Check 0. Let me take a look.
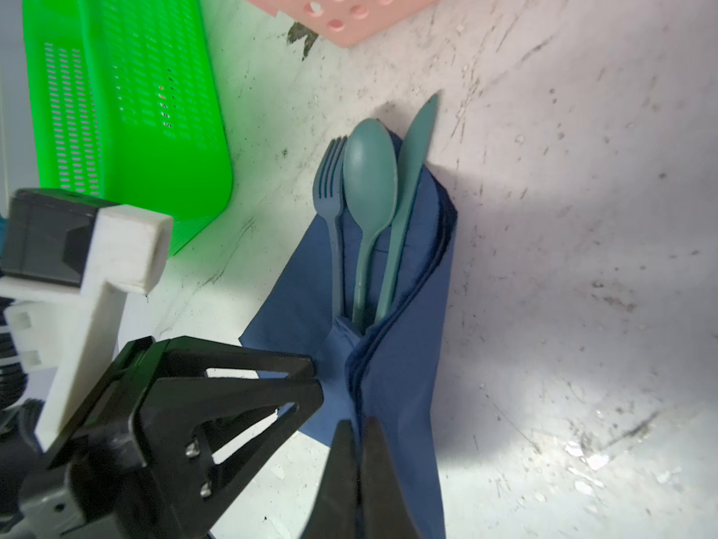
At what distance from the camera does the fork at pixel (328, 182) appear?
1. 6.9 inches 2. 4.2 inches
1. 6.9 inches
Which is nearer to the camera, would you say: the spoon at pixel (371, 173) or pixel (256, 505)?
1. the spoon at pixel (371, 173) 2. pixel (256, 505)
1. the spoon at pixel (371, 173)
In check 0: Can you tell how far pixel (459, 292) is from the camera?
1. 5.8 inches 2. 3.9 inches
1. 5.8 inches
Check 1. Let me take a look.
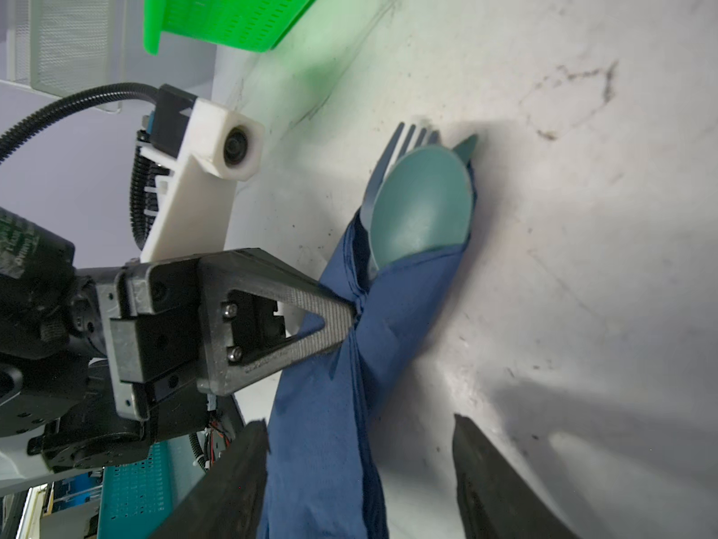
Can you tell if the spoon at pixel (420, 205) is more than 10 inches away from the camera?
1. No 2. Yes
1. No
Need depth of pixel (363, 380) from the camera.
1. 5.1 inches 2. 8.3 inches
1. 5.1 inches
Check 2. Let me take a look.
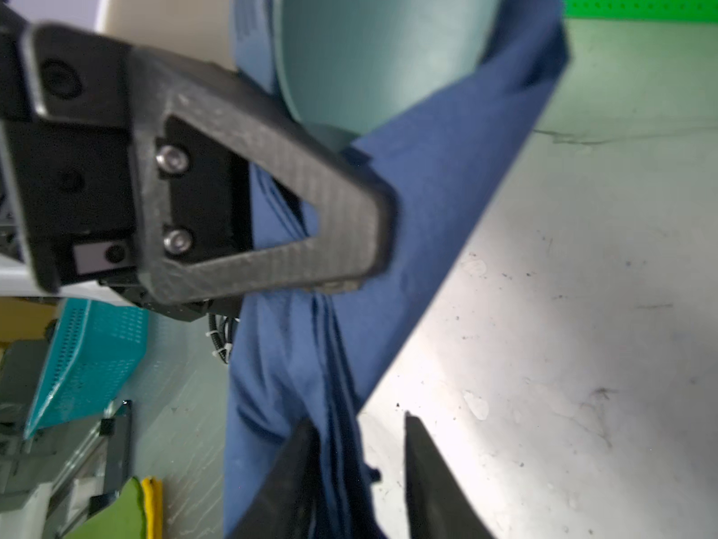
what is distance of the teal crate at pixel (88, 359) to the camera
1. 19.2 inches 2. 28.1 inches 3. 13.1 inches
1. 19.2 inches
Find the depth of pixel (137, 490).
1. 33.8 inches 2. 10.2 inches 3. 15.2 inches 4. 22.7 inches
3. 15.2 inches
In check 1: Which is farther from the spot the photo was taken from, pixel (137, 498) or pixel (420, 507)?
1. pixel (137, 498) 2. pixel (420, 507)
1. pixel (137, 498)
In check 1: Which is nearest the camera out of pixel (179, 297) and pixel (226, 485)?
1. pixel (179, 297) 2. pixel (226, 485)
2. pixel (226, 485)
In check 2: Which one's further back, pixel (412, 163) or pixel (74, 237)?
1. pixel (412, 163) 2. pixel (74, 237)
2. pixel (74, 237)
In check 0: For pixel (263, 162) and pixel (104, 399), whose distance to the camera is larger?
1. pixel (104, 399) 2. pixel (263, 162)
2. pixel (263, 162)
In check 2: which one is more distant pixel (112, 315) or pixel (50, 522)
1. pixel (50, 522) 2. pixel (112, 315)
1. pixel (50, 522)
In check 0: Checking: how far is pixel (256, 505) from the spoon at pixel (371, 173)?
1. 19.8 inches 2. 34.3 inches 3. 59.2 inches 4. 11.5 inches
4. 11.5 inches
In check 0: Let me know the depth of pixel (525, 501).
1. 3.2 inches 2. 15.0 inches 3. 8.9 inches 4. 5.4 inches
4. 5.4 inches
